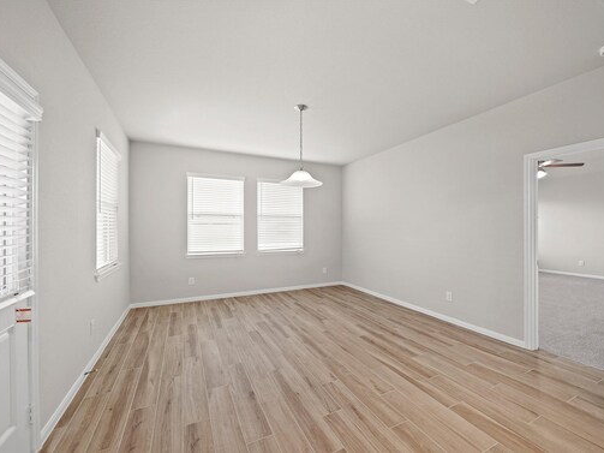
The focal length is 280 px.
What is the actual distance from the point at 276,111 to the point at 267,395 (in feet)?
9.89

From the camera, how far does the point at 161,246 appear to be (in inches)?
193

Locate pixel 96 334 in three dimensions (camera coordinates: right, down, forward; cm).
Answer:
(-205, 109, 288)

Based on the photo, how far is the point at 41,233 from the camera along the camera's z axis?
178 cm

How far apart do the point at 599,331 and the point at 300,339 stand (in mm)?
3822

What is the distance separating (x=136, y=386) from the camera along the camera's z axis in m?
2.38

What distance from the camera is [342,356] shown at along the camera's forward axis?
2861 mm

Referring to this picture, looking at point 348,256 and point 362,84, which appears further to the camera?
point 348,256

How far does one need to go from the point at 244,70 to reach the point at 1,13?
1.53m

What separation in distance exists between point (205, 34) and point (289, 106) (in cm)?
132

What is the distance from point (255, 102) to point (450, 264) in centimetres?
335

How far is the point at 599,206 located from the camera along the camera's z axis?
6.76 meters

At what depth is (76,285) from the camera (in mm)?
2332

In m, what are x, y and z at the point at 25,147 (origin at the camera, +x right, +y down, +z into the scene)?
(-1.53, -0.44, 1.61)

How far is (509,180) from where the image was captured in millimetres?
3119

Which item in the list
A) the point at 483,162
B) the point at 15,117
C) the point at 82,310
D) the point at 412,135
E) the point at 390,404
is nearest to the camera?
the point at 15,117

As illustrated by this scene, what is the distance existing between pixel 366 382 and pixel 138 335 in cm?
279

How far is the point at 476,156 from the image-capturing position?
3478 millimetres

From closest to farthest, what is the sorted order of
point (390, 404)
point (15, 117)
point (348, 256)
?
1. point (15, 117)
2. point (390, 404)
3. point (348, 256)

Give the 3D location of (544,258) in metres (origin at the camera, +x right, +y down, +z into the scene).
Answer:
(7.17, 0.96, 7.86)

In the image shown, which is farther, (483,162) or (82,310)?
(483,162)

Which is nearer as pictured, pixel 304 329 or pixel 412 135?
pixel 304 329

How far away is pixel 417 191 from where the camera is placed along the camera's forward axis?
4401 millimetres
